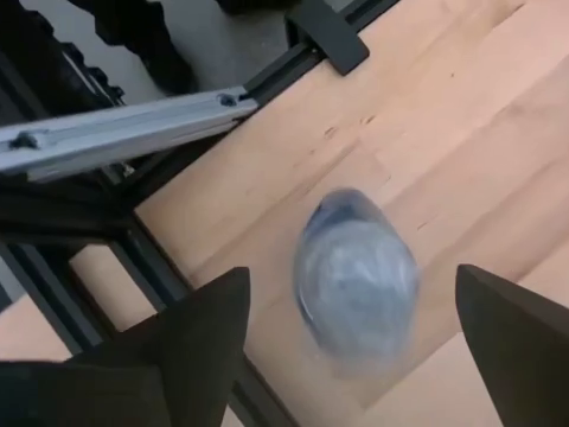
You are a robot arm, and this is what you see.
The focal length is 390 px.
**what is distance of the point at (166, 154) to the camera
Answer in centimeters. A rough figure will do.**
26

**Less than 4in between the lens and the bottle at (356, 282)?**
No

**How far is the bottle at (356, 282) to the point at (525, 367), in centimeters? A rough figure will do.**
11

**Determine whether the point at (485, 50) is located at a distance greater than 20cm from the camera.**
Yes

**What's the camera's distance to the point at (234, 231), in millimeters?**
258

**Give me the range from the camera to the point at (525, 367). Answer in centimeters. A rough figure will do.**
7

